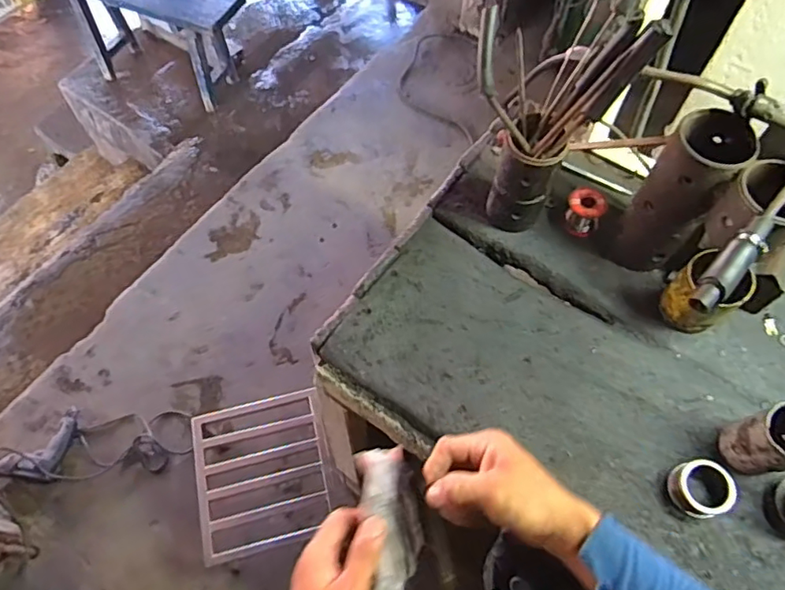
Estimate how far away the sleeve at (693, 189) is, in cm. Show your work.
Edge pixels: (740, 116), (615, 262)
Physical size ≈ 24.8 cm
Apparent size = √((740 − 615)² + (262 − 116)²) = 192 px
Focal length ≈ 560 px
Distance = focal length × physical size / apparent size = 560 × 24.8 / 192 = 72.3 cm
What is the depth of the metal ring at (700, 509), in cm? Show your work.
Edge pixels: (665, 489), (738, 489)
Physical size ≈ 8.5 cm
Apparent size = 738 − 665 = 73 px
Distance = focal length × physical size / apparent size = 560 × 8.5 / 73 = 65.2 cm
